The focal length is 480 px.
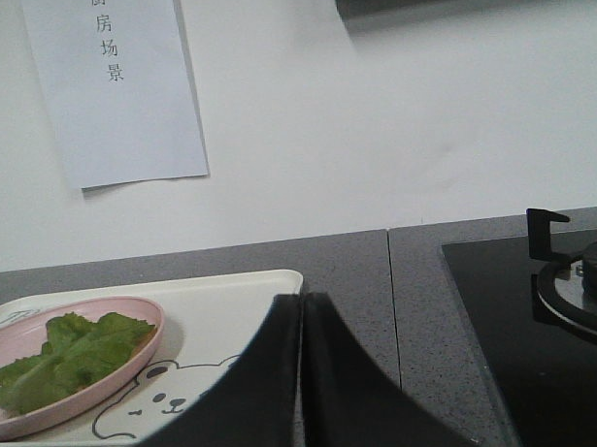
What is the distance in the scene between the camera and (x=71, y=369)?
393 mm

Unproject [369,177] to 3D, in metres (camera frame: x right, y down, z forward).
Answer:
(0.100, -0.064, 0.670)

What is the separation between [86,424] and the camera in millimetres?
356

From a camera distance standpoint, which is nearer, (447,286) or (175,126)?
(447,286)

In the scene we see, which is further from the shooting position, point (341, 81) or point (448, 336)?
point (341, 81)

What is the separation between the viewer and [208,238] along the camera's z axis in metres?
0.734

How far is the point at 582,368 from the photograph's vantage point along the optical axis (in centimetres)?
31.9

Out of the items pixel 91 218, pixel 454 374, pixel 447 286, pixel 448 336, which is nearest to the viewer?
pixel 454 374

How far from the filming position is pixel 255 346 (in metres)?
0.090

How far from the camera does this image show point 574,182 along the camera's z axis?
2.085 feet

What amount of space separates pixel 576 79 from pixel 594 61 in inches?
1.13

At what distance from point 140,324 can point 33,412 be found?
145 mm

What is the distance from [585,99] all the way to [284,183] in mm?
403

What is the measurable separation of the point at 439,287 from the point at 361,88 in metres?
0.294

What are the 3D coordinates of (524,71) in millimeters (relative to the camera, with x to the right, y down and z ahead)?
(285, -193, 603)

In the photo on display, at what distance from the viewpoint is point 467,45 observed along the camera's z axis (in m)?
0.603

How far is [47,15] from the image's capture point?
0.661 meters

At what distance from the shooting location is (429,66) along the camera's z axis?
617mm

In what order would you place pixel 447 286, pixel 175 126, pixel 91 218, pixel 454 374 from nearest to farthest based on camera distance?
pixel 454 374 → pixel 447 286 → pixel 175 126 → pixel 91 218

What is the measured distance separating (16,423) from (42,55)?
0.537 m

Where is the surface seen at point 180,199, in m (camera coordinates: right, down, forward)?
(-0.176, -0.036, 0.721)

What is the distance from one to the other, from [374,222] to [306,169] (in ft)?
0.406
